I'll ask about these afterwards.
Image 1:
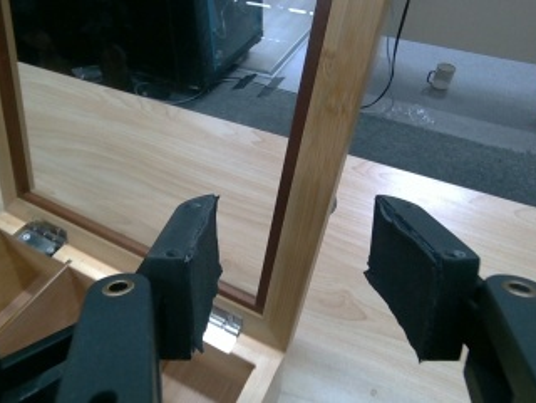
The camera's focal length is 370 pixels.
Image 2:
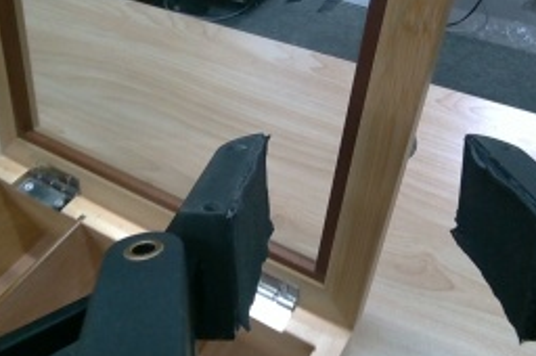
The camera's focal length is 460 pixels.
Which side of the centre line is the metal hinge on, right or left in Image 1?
Left.
